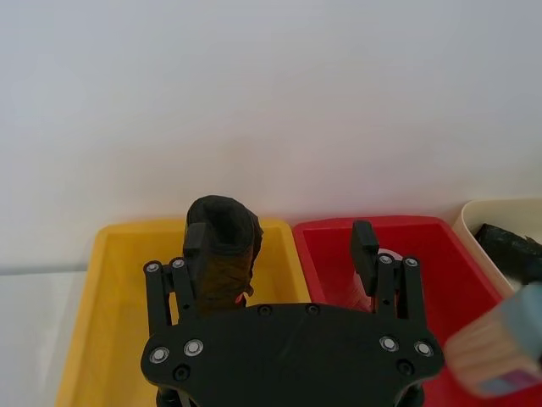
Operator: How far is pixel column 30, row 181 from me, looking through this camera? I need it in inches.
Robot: 11.5 inches
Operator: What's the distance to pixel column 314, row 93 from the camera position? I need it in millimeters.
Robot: 276 millimeters
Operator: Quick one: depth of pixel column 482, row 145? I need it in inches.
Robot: 13.8 inches
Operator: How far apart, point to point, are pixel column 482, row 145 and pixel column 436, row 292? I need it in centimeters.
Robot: 17.3 centimeters
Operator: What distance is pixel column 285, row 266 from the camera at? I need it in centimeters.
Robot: 32.9 centimeters
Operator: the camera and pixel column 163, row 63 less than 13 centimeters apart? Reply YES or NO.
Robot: NO
